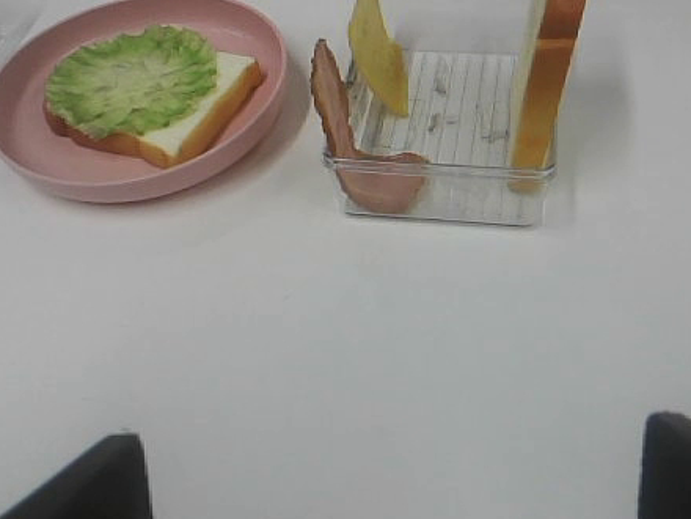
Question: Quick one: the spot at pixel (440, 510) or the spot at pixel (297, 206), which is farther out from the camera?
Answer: The spot at pixel (297, 206)

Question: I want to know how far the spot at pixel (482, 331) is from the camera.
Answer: About 42.2 centimetres

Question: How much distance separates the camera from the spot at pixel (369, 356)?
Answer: About 41.9 centimetres

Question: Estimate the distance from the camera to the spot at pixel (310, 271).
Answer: About 46.2 centimetres

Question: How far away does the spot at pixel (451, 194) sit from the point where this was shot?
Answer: About 45.8 centimetres

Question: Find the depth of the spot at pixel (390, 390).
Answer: About 40.5 centimetres

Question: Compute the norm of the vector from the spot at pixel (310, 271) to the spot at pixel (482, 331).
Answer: About 10.8 centimetres

